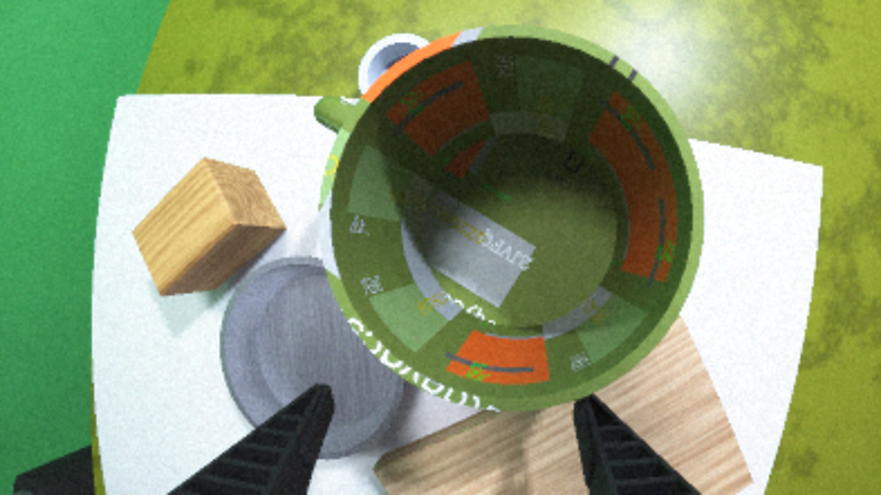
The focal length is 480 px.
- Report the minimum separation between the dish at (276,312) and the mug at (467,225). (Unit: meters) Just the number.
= 0.02
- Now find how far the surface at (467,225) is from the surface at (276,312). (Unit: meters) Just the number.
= 0.10
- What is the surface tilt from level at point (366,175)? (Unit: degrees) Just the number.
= 90
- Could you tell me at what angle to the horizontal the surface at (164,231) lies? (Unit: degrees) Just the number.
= 0
